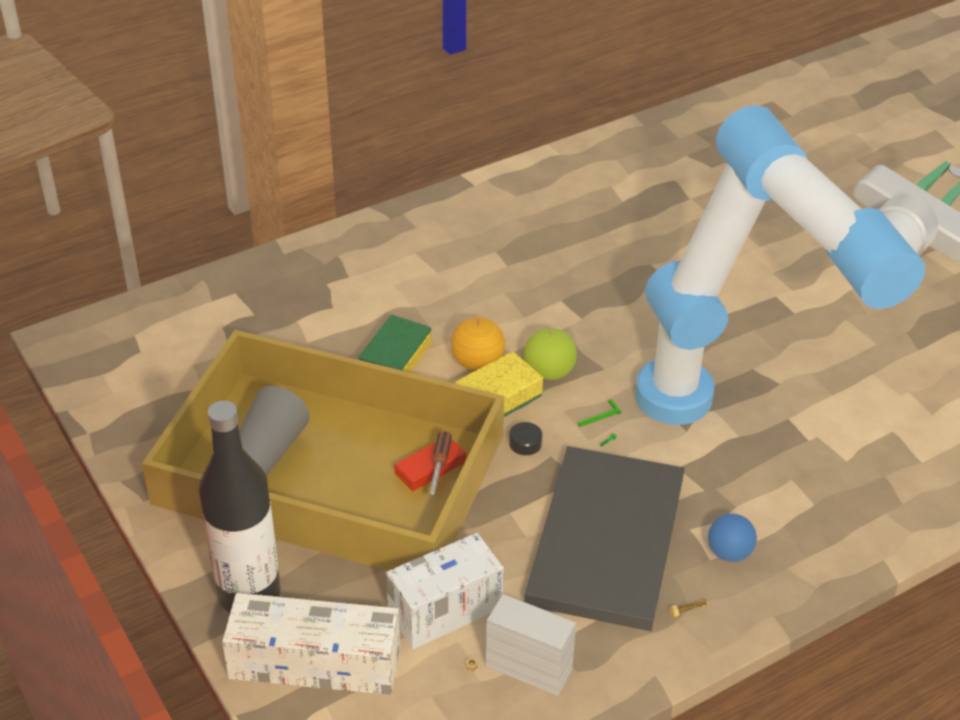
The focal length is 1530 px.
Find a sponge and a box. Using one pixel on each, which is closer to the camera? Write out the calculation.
Sponge: pixel (507, 381), depth: about 203.6 cm
Box: pixel (312, 643), depth: about 167.8 cm
Depths: 167.8 < 203.6
Answer: box
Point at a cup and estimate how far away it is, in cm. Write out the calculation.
Pixel: (272, 425)
Opposite edges: (249, 410), (291, 443)
Apparent span = sqrt((291 - 249)^2 + (443 - 410)^2) = 53 px
Actual span: about 6.7 cm
Depth = focal length * actual span / apparent span = 1530 * 6.7 / 53 = 193.4 cm
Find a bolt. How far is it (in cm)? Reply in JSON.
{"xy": [687, 607], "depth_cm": 179.8}
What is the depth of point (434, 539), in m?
1.784
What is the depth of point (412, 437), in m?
2.005
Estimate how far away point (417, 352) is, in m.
2.097
